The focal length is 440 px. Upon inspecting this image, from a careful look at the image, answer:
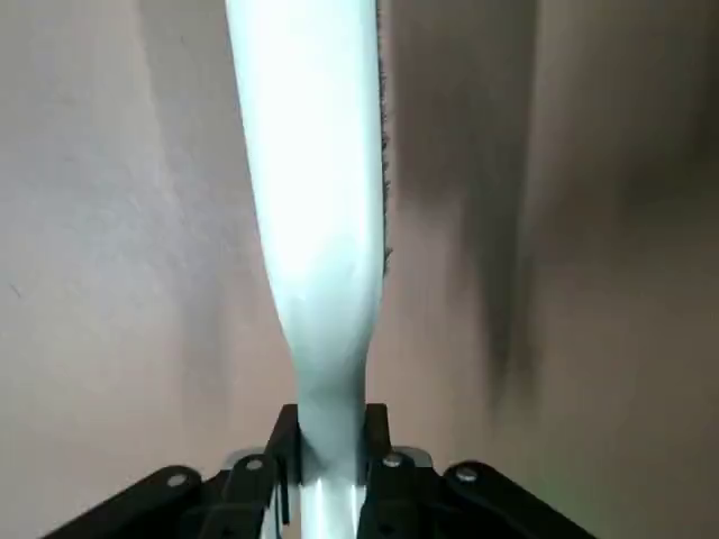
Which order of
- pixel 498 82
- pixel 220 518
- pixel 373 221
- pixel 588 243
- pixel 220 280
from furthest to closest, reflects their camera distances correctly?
pixel 220 280, pixel 588 243, pixel 498 82, pixel 373 221, pixel 220 518

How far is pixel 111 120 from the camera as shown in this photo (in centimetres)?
22.5

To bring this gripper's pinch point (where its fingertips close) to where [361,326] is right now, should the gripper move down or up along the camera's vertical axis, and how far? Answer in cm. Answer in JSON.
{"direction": "up", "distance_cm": 4.1}

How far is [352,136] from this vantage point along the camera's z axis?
0.306 feet

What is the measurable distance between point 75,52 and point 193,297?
13.8 centimetres

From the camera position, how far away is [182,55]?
0.697 ft

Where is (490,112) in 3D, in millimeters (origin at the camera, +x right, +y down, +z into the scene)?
(63, -77, 211)

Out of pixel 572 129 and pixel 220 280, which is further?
pixel 220 280

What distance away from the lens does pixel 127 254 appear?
250mm

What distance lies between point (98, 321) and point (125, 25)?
168mm

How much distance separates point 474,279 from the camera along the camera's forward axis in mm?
241

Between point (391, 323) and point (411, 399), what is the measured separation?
0.054 m

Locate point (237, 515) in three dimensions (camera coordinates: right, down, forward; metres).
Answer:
(-0.023, 0.047, 0.082)

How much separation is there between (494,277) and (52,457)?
32.7 centimetres

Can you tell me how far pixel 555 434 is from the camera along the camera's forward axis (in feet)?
0.898

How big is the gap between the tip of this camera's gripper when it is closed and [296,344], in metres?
0.056

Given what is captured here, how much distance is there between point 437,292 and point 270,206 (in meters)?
0.162

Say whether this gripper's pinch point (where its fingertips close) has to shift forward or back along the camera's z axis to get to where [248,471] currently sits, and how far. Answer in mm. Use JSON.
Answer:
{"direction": "back", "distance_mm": 50}

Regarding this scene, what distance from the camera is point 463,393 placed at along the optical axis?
26.8cm

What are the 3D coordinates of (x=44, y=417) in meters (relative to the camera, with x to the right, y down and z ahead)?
(-0.217, 0.100, 0.295)

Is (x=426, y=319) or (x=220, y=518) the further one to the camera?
(x=426, y=319)

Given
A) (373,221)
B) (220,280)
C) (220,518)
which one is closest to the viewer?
(220,518)

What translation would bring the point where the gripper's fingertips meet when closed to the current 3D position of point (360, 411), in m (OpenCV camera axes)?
(0.008, -0.014, -0.030)

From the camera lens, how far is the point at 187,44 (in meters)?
0.210

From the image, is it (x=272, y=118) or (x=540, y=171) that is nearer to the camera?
(x=272, y=118)

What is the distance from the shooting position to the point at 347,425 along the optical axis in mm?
124

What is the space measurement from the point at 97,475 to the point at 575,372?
13.12 inches
